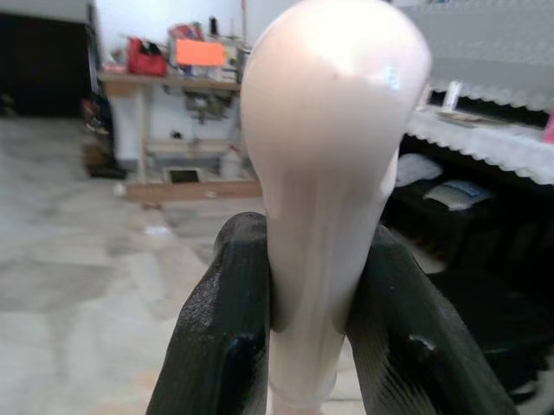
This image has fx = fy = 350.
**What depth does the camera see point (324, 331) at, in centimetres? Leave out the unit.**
8.0

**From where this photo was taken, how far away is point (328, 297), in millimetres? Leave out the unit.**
72

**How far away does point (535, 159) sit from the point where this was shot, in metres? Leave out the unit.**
1.108

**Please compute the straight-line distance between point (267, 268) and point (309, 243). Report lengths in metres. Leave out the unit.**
0.012

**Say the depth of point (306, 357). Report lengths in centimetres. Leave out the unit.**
8.8

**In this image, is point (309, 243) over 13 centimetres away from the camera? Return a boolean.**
False

